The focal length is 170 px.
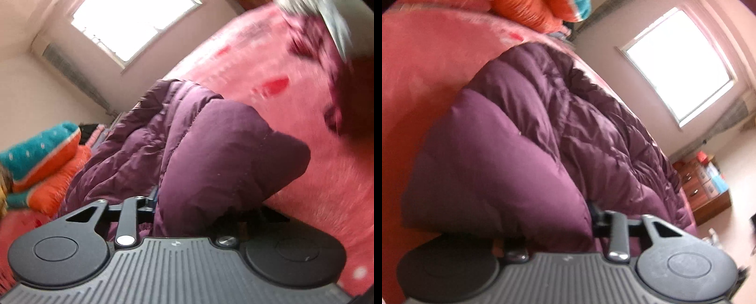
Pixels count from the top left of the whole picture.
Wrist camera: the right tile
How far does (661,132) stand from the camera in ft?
6.869

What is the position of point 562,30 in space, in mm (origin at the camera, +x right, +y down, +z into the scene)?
(-40, -1013, 1041)

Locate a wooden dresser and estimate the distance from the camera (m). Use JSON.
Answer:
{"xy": [707, 187], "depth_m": 1.397}

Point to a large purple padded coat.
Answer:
(559, 140)

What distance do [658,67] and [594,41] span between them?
35.72 inches

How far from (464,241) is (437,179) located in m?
0.030

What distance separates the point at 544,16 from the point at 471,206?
86.0cm

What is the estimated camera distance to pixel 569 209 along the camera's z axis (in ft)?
0.282

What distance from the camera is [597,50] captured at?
1.858 meters

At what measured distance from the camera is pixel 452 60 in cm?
18.7

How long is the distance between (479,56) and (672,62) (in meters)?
2.393

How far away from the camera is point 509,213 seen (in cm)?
6.8

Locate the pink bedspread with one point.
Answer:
[424, 61]

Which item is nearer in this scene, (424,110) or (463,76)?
(424,110)

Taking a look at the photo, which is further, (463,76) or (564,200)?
(463,76)

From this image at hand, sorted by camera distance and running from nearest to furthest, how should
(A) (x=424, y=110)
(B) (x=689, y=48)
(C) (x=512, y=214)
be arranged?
1. (C) (x=512, y=214)
2. (A) (x=424, y=110)
3. (B) (x=689, y=48)

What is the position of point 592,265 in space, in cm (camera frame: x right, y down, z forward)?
(0.9, 3.7, 5.4)

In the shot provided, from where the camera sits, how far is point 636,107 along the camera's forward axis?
2056 millimetres

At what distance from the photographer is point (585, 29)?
1.736m

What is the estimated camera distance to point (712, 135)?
1760mm
